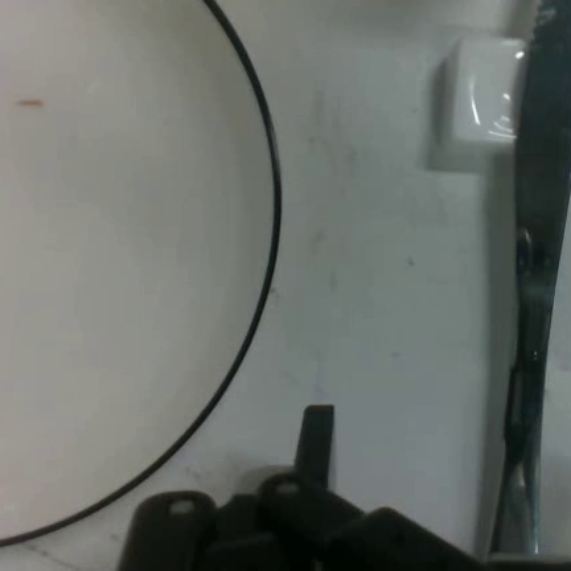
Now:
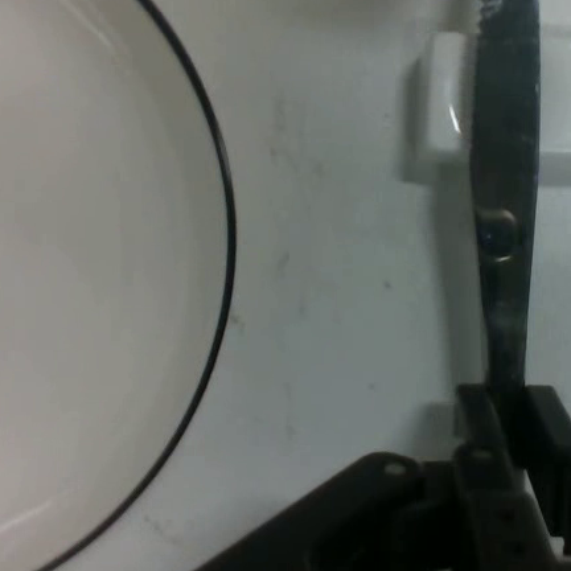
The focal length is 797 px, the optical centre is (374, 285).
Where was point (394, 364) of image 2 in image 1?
[416, 333]
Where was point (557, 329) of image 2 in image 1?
[564, 306]
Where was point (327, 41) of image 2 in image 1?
[363, 42]
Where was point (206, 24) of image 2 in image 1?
[255, 24]
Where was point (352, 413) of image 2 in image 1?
[377, 376]
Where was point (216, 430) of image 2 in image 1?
[254, 389]
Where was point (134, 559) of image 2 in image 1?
hidden
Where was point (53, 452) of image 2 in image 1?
[108, 404]
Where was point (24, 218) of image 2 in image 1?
[88, 194]
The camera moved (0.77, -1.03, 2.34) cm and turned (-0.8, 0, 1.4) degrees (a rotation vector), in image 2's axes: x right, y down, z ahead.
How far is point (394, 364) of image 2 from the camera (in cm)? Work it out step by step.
Same point in image 1: (416, 333)
Lens distortion: small
With the camera's turn undone = (416, 333) rotated by (0.8, 0, -1.4) degrees = (417, 321)
Shift in y = 321 - 364 = -43 px
Pixels from centre = 321 - 285 = 36 px
Depth = (focal length * move down - pixels from centre * move ahead) / shift = (797 * (-1.03) - 36 * 2.34) / (-43) = (-820.91 - 84.24) / (-43) = -905.15 / (-43) = 21.1 cm
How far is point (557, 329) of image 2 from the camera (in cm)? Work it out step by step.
Same point in image 1: (564, 306)
Lens distortion: small
With the camera's turn undone = (564, 306) rotated by (0.8, 0, -1.4) degrees = (564, 290)
Shift in y = 290 - 329 = -39 px
Pixels from centre = 290 - 285 = 5 px
Depth = (focal length * move down - pixels from centre * move ahead) / shift = (797 * (-1.03) - 5 * 2.34) / (-39) = (-820.91 - 11.7) / (-39) = -832.61 / (-39) = 21.3 cm
